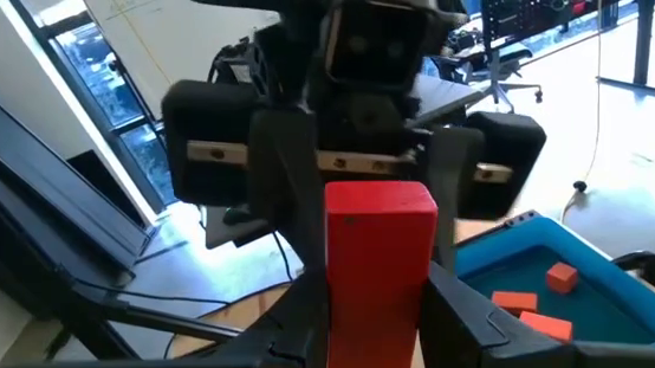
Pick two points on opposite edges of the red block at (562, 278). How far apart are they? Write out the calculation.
Real span ≈ 4.2 cm
Edge pixels: (548, 271), (575, 285)
Span in pixels = √((575 - 548)² + (285 - 271)²) = 30 px
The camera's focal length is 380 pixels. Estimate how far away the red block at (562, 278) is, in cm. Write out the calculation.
Distance from the camera = focal length × real span / span in pixels = 380 × 4.2 / 30 = 53.2 cm
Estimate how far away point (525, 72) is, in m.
3.428
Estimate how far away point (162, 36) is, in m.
2.588
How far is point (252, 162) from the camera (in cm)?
17.8
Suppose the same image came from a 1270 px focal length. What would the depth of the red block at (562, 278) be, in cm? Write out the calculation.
Distance from the camera = focal length × real span / span in pixels = 1270 × 4.2 / 30 = 177.8 cm
